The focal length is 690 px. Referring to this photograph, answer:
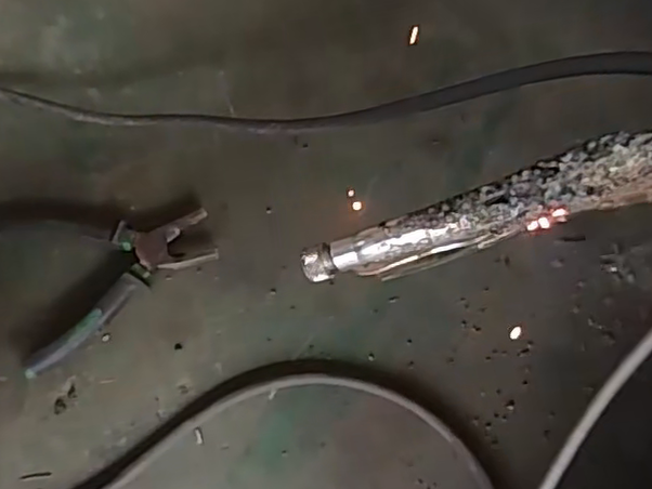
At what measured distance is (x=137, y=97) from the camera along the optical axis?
23.22 inches

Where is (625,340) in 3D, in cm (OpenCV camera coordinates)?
(23.6, 7.6, 54.6)

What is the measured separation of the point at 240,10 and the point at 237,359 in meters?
0.307

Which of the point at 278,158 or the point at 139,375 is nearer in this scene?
the point at 139,375

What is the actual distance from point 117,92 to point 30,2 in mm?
121

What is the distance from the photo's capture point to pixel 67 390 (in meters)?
0.514

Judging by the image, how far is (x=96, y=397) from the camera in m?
0.515

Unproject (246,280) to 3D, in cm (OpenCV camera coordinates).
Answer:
(-6.3, 2.9, 54.6)

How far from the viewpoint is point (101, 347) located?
1.715 feet

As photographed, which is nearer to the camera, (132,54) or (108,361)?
(108,361)

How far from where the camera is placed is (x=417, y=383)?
1.725 ft

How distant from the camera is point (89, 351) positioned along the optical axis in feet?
1.713

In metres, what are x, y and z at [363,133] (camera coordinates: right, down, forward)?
(0.031, -0.091, 0.571)

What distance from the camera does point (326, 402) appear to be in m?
0.517

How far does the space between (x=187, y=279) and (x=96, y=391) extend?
0.108 metres

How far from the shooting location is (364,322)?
538 millimetres

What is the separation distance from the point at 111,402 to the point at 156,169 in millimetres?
190

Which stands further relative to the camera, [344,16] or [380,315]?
[344,16]

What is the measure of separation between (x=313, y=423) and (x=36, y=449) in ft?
0.671

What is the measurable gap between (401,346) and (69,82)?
35.6 cm

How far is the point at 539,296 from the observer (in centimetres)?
55.5
